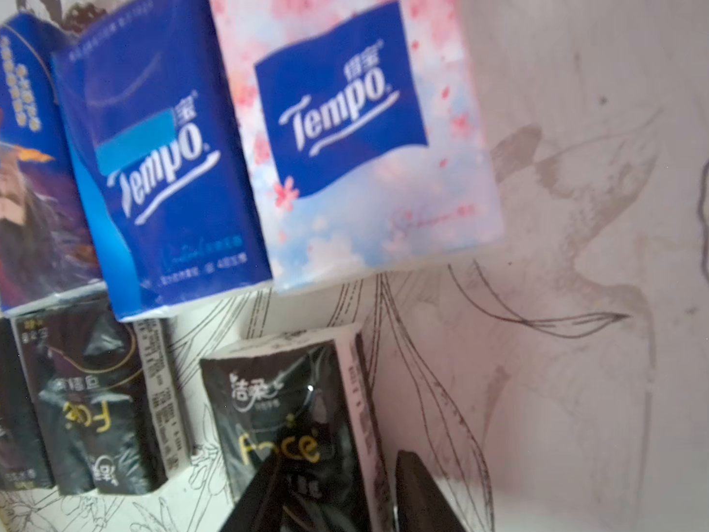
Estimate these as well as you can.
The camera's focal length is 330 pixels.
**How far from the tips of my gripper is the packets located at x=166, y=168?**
Approx. 3.6 inches.

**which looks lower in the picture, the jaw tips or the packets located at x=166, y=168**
The jaw tips.

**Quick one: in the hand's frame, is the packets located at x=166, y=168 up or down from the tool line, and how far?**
Up: 3.0 inches.

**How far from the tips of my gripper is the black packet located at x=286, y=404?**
Approx. 1.1 inches.

